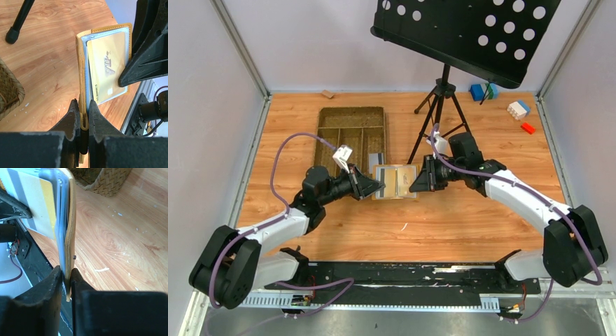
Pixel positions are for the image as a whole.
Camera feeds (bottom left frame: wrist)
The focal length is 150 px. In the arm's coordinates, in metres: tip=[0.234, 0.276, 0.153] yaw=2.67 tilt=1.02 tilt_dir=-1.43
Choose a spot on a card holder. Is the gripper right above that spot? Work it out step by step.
Card holder: pixel (69, 235)
Going straight down, the gripper lands at: (127, 255)
Error right in the picture ≈ 0.028 m, ignoring height (the point only appears left of the landing spot because of the viewpoint)
Error up in the picture ≈ 0.033 m
Picture right, in the arm's axes = (cos(yaw), sin(yaw)) = (cos(2.67), sin(2.67)) = (-0.891, 0.454)
Picture up, in the arm's axes = (-sin(yaw), cos(yaw)) = (-0.454, -0.891)
Move = error right × picture right + error up × picture up = 0.028 × (-0.891, 0.454) + 0.033 × (-0.454, -0.891) = (-0.040, -0.017) m
Target = tip + move = (0.234, 0.276) + (-0.040, -0.017) = (0.194, 0.259) m
Distance to move = √((-0.040)² + (-0.017)²) = 0.043 m
Lined up (within 0.02 m)? 0.043 ≥ 0.02, so no
